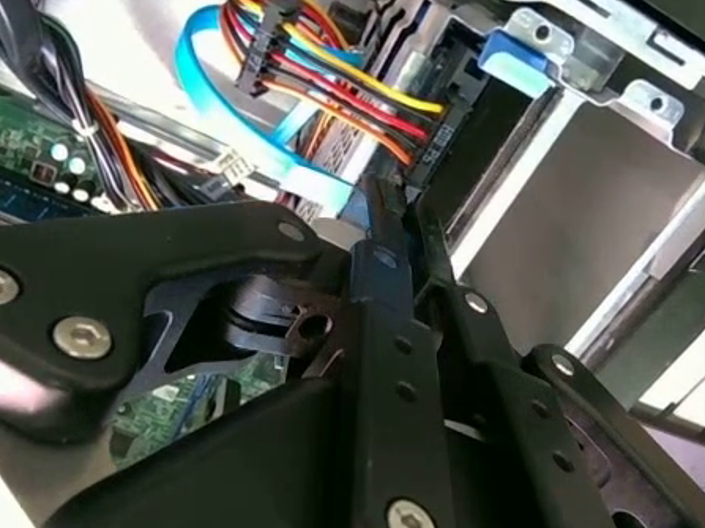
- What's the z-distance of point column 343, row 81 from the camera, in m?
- around 0.152 m
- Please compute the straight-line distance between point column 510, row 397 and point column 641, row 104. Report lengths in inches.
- around 3.9 in
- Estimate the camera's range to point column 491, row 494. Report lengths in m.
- around 0.083 m
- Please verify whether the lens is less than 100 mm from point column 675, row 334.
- no
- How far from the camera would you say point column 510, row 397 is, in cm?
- around 9.3 cm
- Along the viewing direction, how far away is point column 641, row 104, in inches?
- around 6.1 in
